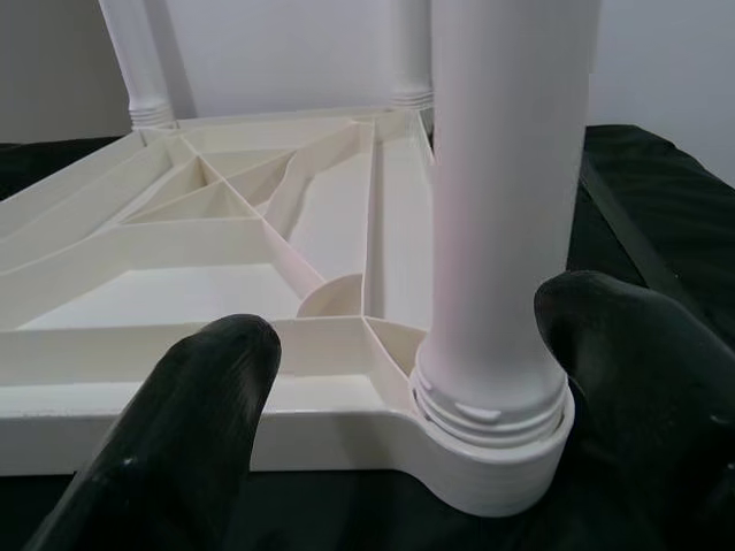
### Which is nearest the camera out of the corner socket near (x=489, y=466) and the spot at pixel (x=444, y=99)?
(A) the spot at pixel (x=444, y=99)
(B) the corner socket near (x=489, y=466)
A

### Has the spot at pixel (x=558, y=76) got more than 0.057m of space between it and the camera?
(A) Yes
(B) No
A

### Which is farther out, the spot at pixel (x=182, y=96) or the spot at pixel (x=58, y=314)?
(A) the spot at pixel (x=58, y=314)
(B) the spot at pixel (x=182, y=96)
B

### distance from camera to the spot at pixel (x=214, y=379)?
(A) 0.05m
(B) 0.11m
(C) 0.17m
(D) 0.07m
D

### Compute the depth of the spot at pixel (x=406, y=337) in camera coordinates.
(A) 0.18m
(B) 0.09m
A

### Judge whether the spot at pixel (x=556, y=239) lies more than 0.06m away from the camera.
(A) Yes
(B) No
A

